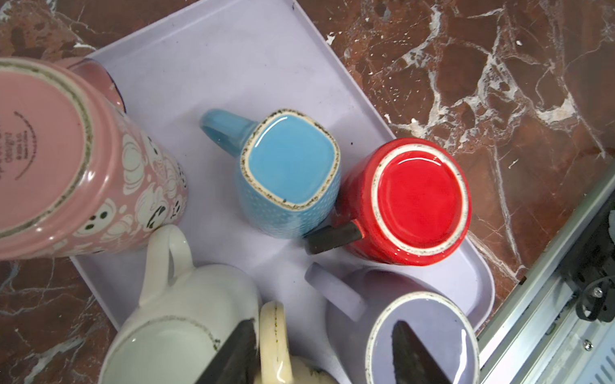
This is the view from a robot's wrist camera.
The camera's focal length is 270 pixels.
Q: Estimate the camera's range to pixel [327, 166]. (Unit: centimetres) Answer in JSON.
A: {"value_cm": 15.3}
Q: Please report the distance between the lens and pixel [406, 55]. (Unit: centimetres) Answer in JSON.
A: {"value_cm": 29.4}
Q: pixel [373, 134] further than 20 cm from cam
Answer in JSON.
A: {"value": true}
Q: If you stretched a string from pixel [523, 352] straight to pixel [373, 134], how long would it be (centimetres)? Answer in JSON.
A: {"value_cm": 24.9}
Q: Give me the depth of pixel [523, 352]. (Unit: centimetres) Answer in JSON.
A: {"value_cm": 25.7}
Q: How far away does pixel [223, 11] sit from the point where this was shot (centimetres)? Answer in JSON.
A: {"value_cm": 27.1}
Q: If I drew a straight line from pixel [327, 166] to pixel [469, 107], how long would it be (centimetres)? Answer in JSON.
A: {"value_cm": 23.4}
Q: 17 cm — is pixel [469, 107] closer than that to the camera? Answer in JSON.
A: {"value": false}
